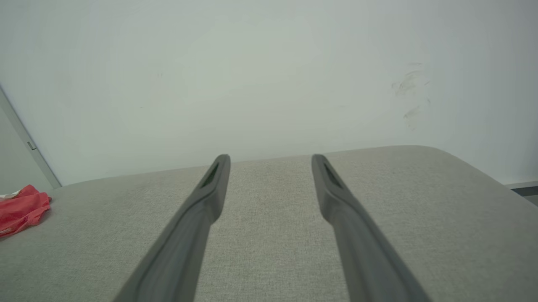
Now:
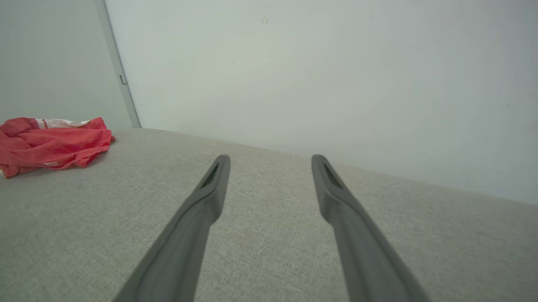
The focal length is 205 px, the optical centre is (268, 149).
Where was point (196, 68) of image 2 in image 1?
[110, 119]
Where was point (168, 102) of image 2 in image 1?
[88, 155]
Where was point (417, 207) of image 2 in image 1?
[272, 171]
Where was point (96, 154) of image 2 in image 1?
[44, 212]
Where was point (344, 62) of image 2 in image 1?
[226, 94]
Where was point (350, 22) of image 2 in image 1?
[220, 68]
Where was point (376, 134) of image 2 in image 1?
[262, 136]
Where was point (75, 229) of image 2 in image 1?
[58, 255]
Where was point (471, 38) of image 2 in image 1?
[291, 67]
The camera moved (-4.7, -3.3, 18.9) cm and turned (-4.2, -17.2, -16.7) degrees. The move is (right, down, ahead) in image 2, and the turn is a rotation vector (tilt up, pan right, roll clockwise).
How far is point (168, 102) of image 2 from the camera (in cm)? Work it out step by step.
Same point in image 1: (88, 155)
Lens distortion: too large to triangulate
Estimated depth ~ 77.0 cm
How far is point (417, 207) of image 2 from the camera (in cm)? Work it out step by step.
Same point in image 1: (272, 171)
Lens distortion: small
Without the rotation = (272, 171) rotated by (4.2, 17.2, 16.7) degrees = (330, 166)
Parallax in x = 330 - 417 = -87 px
Pixels from centre = 330 - 268 = 62 px
Depth = (focal length * move right - pixels from centre * move ahead) / parallax = (205 * (-4.7) - 62 * 18.9) / (-87) = (-963.5 - 1171.8) / (-87) = -2135.3 / (-87) = 24.5 cm
